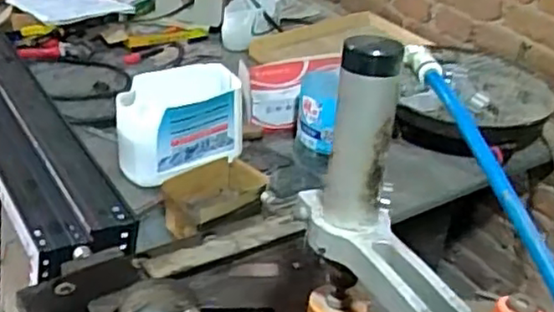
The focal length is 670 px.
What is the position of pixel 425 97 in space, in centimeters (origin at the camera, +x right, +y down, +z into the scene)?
(28.0, -11.0, 125.9)

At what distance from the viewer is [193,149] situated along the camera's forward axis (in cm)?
111.7

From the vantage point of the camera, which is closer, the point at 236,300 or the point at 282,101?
the point at 236,300

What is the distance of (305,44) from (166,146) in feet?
2.12

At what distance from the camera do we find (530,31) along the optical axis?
1.40 meters

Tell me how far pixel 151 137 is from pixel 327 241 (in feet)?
2.19

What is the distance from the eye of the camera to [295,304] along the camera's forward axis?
2.076 feet

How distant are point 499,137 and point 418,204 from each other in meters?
0.20

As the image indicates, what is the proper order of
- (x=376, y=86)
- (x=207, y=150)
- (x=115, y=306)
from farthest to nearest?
(x=207, y=150)
(x=115, y=306)
(x=376, y=86)

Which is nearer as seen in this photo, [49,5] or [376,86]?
[376,86]

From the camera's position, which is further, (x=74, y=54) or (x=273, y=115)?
(x=74, y=54)

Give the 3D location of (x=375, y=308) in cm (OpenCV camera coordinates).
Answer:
(9.2, 14.2, 62.6)

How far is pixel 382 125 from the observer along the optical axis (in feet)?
1.33

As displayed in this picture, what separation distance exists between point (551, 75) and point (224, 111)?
710 millimetres

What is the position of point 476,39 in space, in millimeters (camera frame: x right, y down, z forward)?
(452, -263, 1512)

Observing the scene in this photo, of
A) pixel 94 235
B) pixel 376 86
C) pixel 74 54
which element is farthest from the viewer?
pixel 74 54

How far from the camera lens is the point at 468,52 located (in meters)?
1.46

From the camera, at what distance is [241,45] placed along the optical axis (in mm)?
1627

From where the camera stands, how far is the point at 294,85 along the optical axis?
1286mm

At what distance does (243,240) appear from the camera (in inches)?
27.11

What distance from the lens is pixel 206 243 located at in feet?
2.23

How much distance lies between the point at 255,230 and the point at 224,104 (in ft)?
1.38

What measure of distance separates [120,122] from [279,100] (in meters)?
0.33
